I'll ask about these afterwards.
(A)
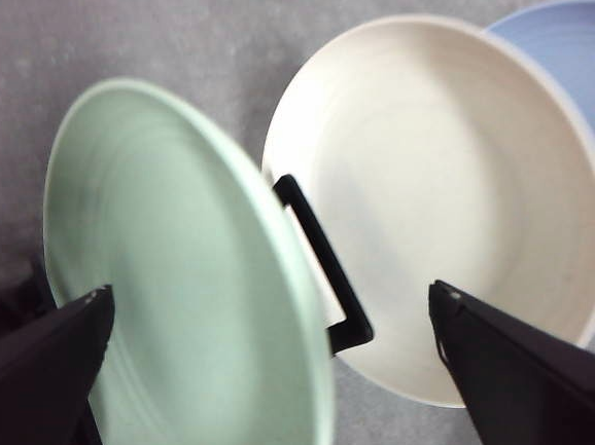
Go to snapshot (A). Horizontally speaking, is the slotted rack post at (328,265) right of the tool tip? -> Yes.
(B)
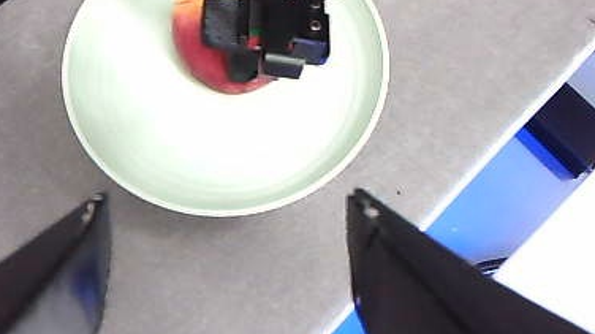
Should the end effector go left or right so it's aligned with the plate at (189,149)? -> Left.
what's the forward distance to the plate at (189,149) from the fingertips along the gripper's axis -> 290 mm.
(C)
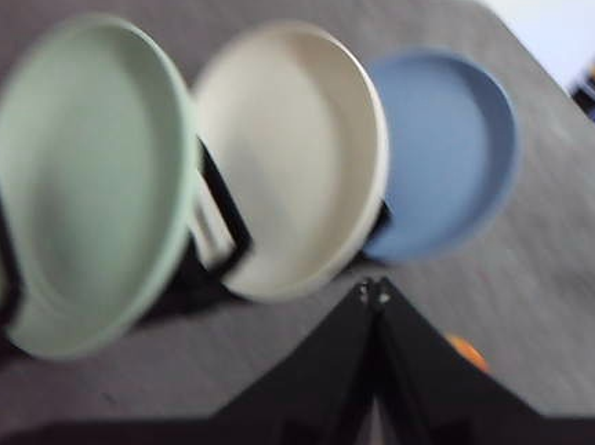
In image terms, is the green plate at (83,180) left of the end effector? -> Yes.
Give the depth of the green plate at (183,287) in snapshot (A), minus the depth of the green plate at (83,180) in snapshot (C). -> -194 mm.
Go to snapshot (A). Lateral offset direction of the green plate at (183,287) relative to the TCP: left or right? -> Left.
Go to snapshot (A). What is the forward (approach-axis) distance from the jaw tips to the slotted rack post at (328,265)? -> 135 mm.
